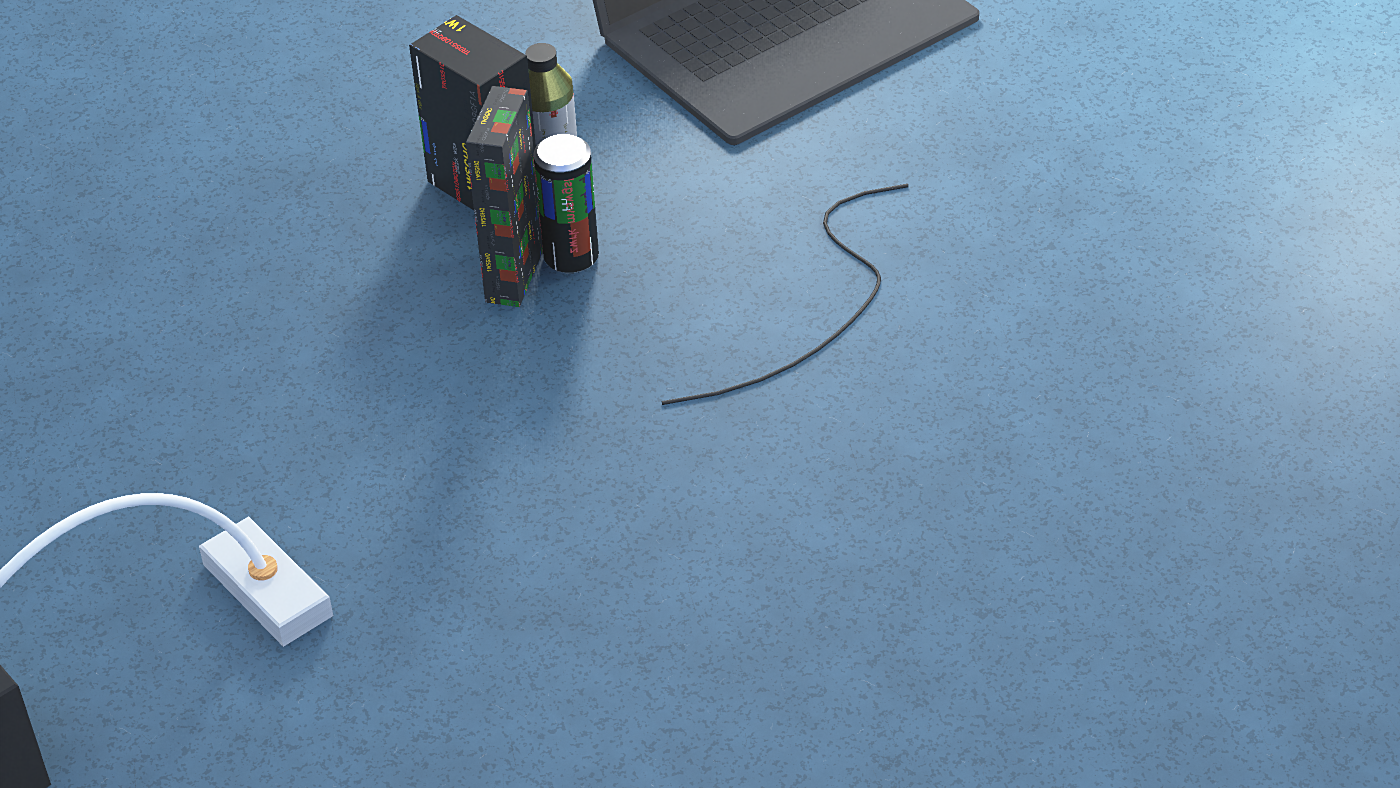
[request] depth of the can located at (566, 203)
Reply in plain English.
[reply] 2.5 m, roughly.
[request] Guess how far the box located at (505, 195) is from the lens. Reply in plain English.
[reply] That's 2.5 m.
[request] how about the spot at (215, 544), is it farther than 6 m from the camera
Write 1 for yes and 0 for no.
[reply] 0
[request] Estimate the real-world distance between the box located at (505, 195) and the spot at (231, 761). Reply in plain English.
[reply] About 0.6 m apart.
[request] What's the depth to the spot at (787, 207)? Reply in plain English.
[reply] About 2.7 m.
[request] Depth estimate for the spot at (815, 79), please. Reply in plain English.
[reply] It's 2.8 m away.
[request] Find the real distance, not the image one, between the can located at (566, 203) and the spot at (815, 79). Reply in plain English.
[reply] I get 0.4 m.
[request] Tell me how far it is between the spot at (521, 153) and the spot at (787, 207). Reply in plain English.
[reply] About 0.3 m apart.
